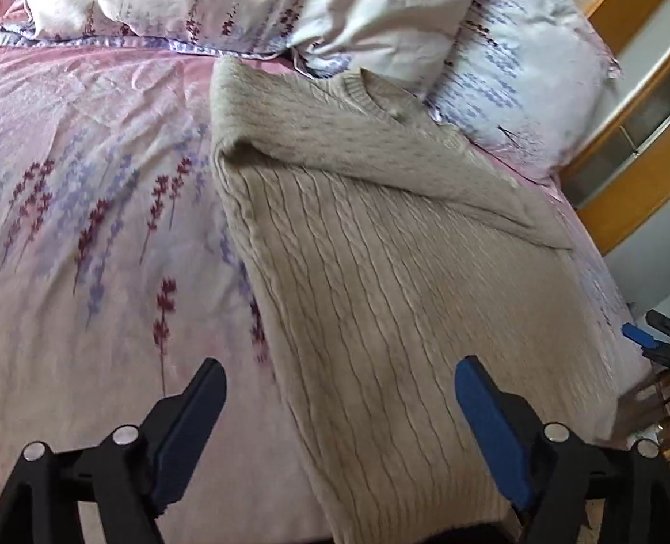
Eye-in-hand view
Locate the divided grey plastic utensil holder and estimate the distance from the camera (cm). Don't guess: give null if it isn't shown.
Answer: null
